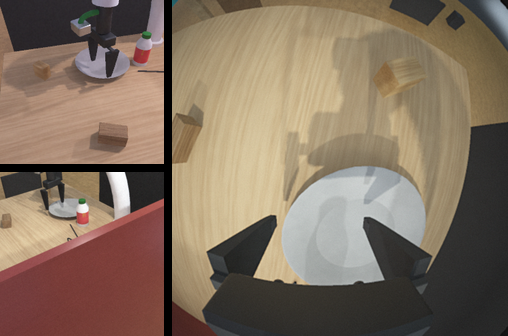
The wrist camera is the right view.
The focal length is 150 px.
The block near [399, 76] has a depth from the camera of 0.138 m.
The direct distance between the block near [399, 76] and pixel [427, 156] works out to 0.123 m.
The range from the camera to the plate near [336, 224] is 0.190 m.
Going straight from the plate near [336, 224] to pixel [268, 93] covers 0.195 m.
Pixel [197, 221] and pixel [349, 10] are 1.952 m apart.
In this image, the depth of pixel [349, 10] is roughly 0.984 m.
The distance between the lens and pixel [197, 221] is 0.165 m.
